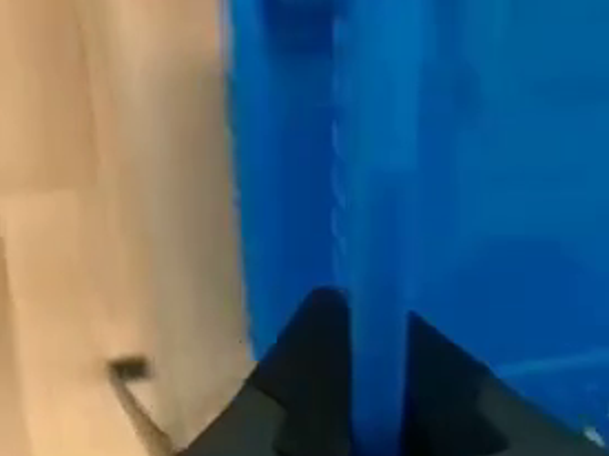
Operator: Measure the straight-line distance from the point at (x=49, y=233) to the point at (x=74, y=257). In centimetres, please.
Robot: roughly 1.5 centimetres
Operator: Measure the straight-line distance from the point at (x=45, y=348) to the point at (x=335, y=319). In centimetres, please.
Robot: roughly 25.2 centimetres
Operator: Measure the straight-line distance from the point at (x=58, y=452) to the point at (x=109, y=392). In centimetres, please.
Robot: roughly 3.3 centimetres
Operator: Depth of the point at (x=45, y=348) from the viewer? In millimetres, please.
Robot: The camera is 314 millimetres from the point at (x=45, y=348).
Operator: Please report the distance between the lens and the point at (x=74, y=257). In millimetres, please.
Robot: Its depth is about 322 millimetres.
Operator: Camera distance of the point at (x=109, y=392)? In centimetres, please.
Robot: Somewhere near 32.3 centimetres.
